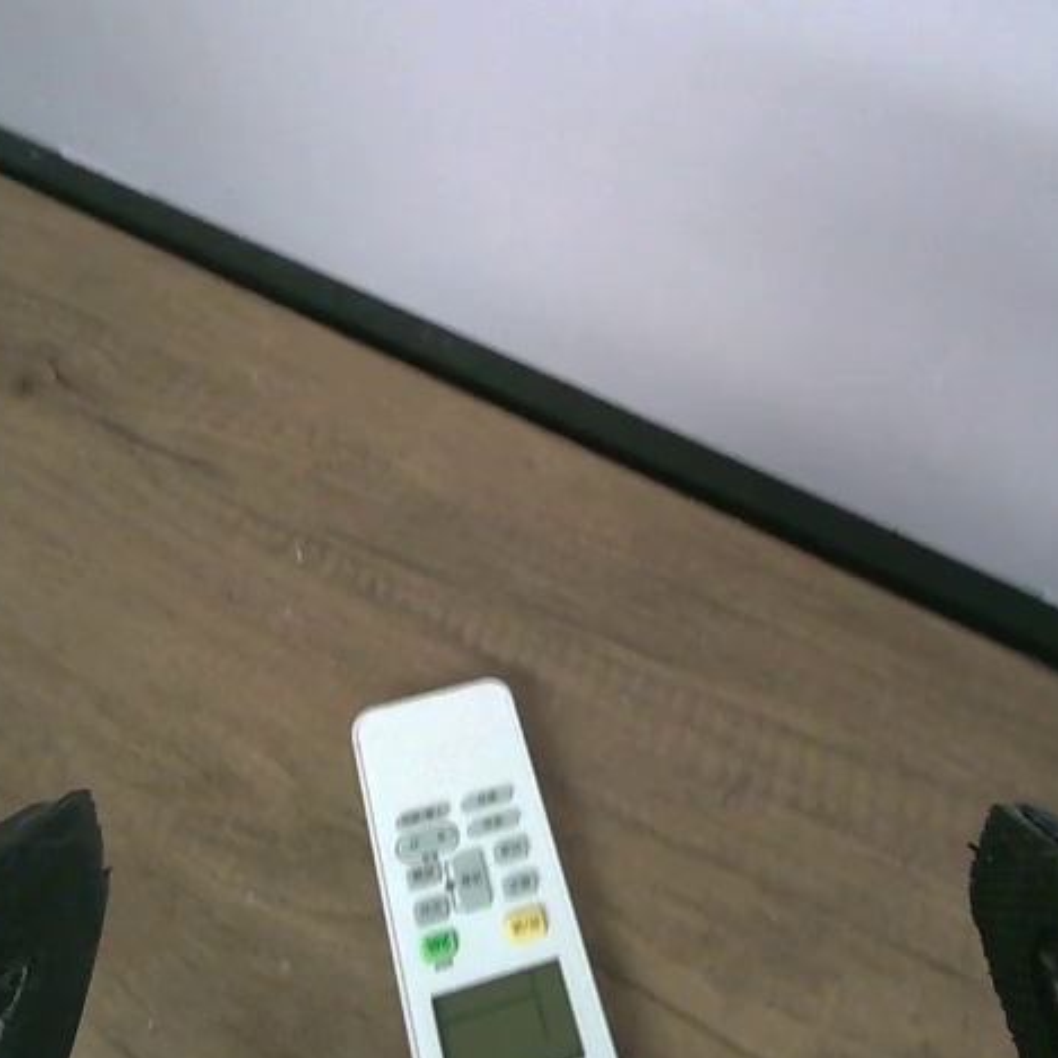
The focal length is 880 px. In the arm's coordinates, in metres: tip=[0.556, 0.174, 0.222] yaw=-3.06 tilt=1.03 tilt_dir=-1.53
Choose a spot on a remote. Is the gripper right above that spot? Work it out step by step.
Remote: at (492, 971)
Spot straight below the gripper: (514, 1021)
Gap right in the picture ~ -0.007 m
Gap up in the picture ~ 0.014 m
Picture right, in the arm's axes = (cos(yaw), sin(yaw)) = (cos(-3.06), sin(-3.06)) = (-0.997, -0.082)
Picture up, in the arm's axes = (-sin(yaw), cos(yaw)) = (0.082, -0.997)
Move = gap right * picture right + gap up * picture up = -0.007 * (-0.997, -0.082) + 0.014 * (0.082, -0.997) = (0.008, -0.013) m
New position = tip + move = (0.556, 0.174) + (0.008, -0.013) = (0.564, 0.161) m
Distance to move = sqrt(0.008**2 + (-0.013)**2) = 0.015 m
Lined up (within 0.02 m)? 0.015 < 0.02, so yes
